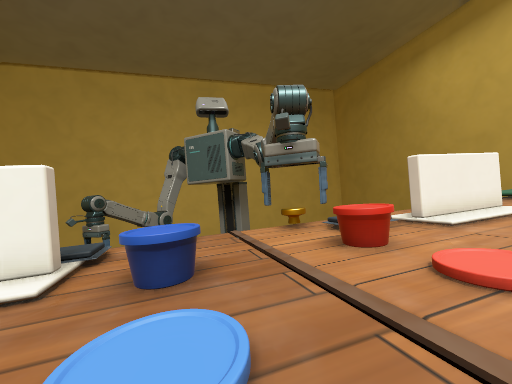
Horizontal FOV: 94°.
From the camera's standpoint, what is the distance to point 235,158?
1.304 meters

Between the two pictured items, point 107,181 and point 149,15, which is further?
point 107,181

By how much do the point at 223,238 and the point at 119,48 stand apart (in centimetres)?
451.2

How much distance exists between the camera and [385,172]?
4779 millimetres

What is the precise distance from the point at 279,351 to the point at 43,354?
0.137 meters

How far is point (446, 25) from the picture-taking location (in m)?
3.582

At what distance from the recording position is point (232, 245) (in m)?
0.400

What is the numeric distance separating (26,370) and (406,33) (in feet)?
17.427

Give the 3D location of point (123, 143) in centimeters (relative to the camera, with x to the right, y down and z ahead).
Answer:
(-247.2, -90.5, 448.0)

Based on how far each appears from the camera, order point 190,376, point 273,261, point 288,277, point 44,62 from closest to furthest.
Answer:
point 190,376 < point 288,277 < point 273,261 < point 44,62

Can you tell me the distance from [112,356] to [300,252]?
24.2cm

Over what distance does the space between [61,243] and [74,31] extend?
10.852 ft

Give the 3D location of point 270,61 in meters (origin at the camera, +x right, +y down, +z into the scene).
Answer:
(0.269, -2.417, 4.447)

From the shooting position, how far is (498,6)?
3.021 m

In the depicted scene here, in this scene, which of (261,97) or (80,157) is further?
(261,97)

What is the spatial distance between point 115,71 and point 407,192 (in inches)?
229.29

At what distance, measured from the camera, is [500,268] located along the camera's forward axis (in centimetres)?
19.2

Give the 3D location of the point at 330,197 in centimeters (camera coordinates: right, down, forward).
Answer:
(185.0, 13.7, 596.2)

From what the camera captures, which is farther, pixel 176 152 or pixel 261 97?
pixel 261 97

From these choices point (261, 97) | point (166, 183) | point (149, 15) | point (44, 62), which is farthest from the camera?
point (261, 97)

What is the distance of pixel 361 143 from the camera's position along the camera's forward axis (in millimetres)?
5317

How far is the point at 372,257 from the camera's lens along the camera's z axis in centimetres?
27.6

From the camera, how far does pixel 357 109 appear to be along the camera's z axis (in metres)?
5.356
